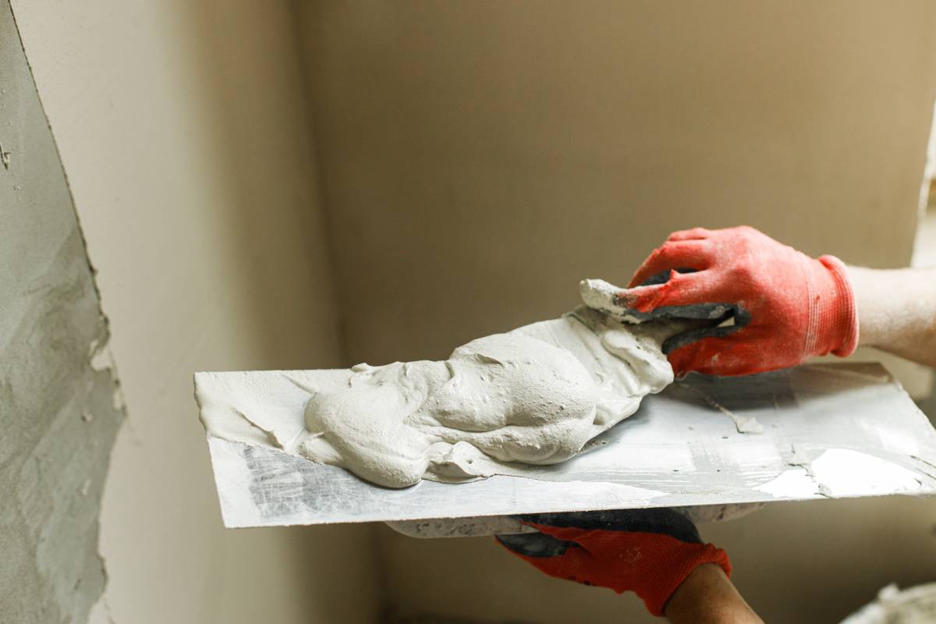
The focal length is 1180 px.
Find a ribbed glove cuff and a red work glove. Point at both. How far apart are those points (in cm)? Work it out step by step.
Ribbed glove cuff: pixel (832, 312), depth ≈ 93.8 cm
Red work glove: pixel (742, 294), depth ≈ 92.2 cm
Difference across the image ≈ 7.6 cm
Depth difference = 93.8 - 92.2 = 1.6 cm
Distance = √(difference across the image² + depth difference²) = √(7.6² + 1.6²) = 7.8 cm
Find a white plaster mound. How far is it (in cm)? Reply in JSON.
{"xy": [463, 405], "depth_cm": 89.4}
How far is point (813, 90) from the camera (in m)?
1.199
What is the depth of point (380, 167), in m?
1.304
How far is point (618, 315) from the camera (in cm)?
95.3
